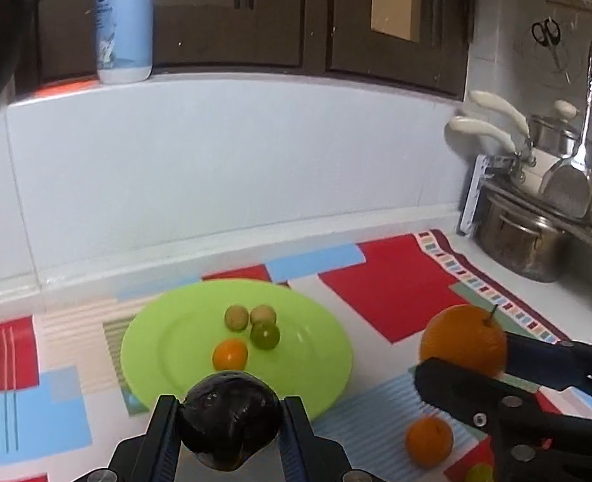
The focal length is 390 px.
- Find the difference in distance from the camera, the spot at pixel (283, 151) versus the pump bottle at (124, 6). Give it in m.
- About 0.168 metres.
- Give me the depth of the green plate at (316, 367). Give it in m.
- About 0.352 metres.
- Between the yellow-green fruit at (479, 479) and the green fruit at (265, 335), what's closest to the camera?
- The yellow-green fruit.
